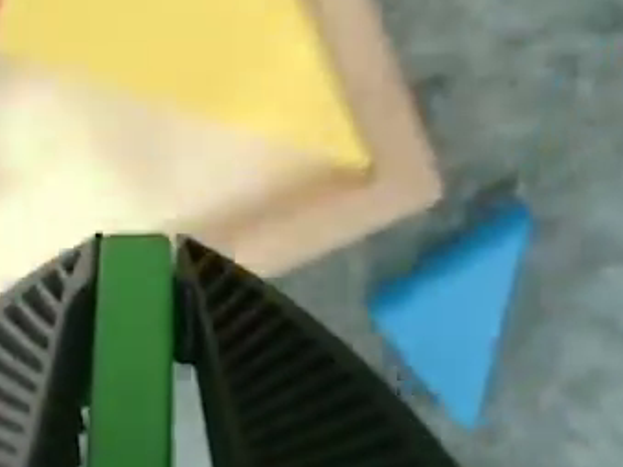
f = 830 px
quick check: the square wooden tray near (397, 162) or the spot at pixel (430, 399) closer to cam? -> the square wooden tray near (397, 162)
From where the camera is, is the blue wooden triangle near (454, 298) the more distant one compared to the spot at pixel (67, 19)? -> yes
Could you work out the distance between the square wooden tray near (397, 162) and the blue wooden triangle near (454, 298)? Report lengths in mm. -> roughly 31 mm
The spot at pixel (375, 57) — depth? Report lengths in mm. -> roughly 144 mm
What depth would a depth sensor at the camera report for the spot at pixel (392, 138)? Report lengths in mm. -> roughly 151 mm
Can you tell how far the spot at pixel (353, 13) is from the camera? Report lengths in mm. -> roughly 140 mm
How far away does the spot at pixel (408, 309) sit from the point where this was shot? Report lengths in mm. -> roughly 168 mm
